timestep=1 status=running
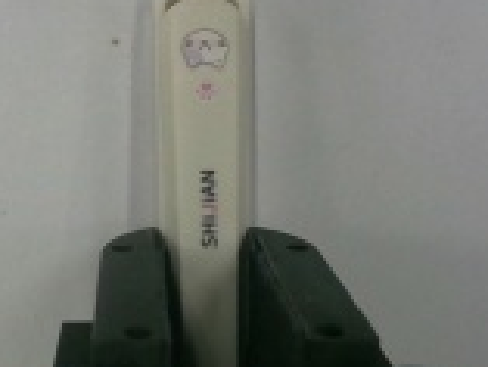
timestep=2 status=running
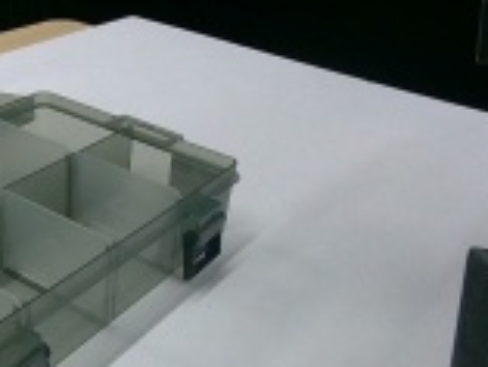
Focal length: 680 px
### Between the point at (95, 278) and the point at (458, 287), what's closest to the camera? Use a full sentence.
Of the point at (95, 278) and the point at (458, 287), the lower depth value goes to the point at (95, 278).

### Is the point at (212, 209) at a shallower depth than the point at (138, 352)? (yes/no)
No.

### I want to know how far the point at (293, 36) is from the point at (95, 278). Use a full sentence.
The segment joining the point at (293, 36) and the point at (95, 278) has a length of 32.5 inches.

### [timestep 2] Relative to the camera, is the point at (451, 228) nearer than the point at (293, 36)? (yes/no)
Yes.

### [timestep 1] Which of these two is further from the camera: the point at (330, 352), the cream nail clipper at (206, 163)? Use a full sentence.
When the point at (330, 352) and the cream nail clipper at (206, 163) are compared by camera distance, the farther is the cream nail clipper at (206, 163).

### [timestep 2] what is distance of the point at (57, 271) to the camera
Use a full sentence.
The distance from the camera to the point at (57, 271) is 10.8 inches.

